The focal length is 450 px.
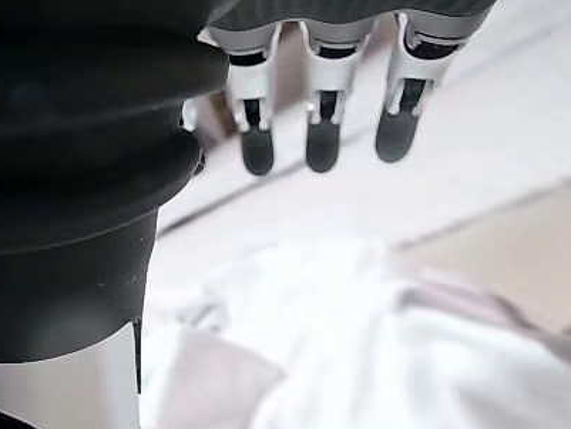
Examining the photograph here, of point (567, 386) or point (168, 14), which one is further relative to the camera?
point (567, 386)

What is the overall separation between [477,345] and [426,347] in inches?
0.96

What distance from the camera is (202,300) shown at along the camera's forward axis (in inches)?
16.02

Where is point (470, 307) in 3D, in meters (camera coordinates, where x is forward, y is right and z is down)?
(0.226, 0.092, 0.046)

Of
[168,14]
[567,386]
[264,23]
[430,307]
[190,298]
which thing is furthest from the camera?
[190,298]

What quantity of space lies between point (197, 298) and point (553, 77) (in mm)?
413

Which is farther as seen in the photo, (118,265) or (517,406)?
(517,406)

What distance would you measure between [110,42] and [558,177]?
1.071 ft

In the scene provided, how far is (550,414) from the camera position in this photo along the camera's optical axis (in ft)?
0.498

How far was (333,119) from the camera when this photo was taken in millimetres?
170

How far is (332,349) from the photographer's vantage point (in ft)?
0.807

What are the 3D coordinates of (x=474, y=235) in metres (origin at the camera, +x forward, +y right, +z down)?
(0.292, 0.119, 0.014)

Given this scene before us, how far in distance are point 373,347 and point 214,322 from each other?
0.163 meters

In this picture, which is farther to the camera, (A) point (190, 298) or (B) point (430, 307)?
(A) point (190, 298)

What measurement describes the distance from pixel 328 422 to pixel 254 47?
0.157 m

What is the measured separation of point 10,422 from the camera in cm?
5.8

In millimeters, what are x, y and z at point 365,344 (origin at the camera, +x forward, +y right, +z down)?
(237, 43, 69)

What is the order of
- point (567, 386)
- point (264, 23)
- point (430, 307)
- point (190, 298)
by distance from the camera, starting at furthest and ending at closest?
point (190, 298)
point (430, 307)
point (567, 386)
point (264, 23)

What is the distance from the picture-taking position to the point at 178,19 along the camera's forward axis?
0.057 meters

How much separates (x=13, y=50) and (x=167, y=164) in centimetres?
2.1

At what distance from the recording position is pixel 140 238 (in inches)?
2.40

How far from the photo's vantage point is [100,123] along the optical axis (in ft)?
0.163

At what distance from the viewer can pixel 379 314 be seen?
0.256 meters
